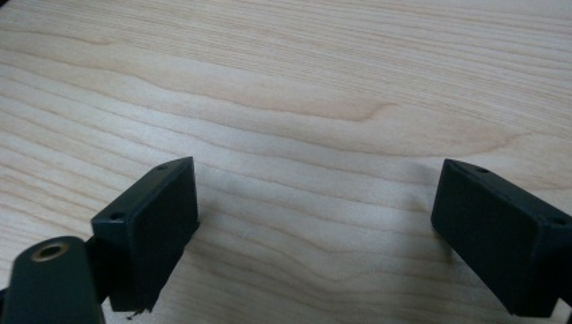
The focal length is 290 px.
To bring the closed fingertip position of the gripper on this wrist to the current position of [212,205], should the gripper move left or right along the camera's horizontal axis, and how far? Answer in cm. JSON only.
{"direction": "left", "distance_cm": 3.4}

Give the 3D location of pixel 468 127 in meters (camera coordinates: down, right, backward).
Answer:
(-0.014, 0.074, -0.117)

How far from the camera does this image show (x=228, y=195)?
0.344ft

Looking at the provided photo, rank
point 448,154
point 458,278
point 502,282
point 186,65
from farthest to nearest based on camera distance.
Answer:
point 186,65 > point 448,154 > point 458,278 > point 502,282

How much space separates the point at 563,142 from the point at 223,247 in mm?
135

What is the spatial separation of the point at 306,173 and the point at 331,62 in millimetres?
57

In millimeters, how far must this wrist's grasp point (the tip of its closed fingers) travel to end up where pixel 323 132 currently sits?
19

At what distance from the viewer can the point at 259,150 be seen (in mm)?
113

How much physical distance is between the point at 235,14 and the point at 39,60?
95 millimetres

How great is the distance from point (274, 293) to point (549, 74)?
150 mm

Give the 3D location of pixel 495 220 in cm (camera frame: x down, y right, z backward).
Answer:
(1.3, 4.8, -6.6)

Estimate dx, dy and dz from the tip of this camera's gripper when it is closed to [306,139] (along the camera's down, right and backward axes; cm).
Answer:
(-1.5, 0.0, -0.3)

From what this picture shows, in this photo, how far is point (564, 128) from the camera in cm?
11.7

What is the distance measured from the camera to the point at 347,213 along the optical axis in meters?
0.10

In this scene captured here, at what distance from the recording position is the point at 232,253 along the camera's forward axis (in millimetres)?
95

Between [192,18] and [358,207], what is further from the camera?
[192,18]

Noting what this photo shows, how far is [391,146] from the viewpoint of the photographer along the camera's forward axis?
11.3 centimetres

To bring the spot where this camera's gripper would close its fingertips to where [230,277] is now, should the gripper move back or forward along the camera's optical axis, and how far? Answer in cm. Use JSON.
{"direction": "back", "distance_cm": 2.1}

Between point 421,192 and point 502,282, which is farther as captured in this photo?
point 421,192

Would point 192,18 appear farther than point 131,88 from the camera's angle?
Yes

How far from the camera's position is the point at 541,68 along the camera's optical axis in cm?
13.2

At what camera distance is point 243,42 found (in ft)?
0.46

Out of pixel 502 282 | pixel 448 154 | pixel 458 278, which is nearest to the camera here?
pixel 502 282

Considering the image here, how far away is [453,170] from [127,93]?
0.420ft

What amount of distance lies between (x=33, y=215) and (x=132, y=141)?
4.1 cm

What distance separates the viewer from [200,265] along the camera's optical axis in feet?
0.31

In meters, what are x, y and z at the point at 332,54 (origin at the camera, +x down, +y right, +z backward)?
(-0.050, 0.022, -0.136)
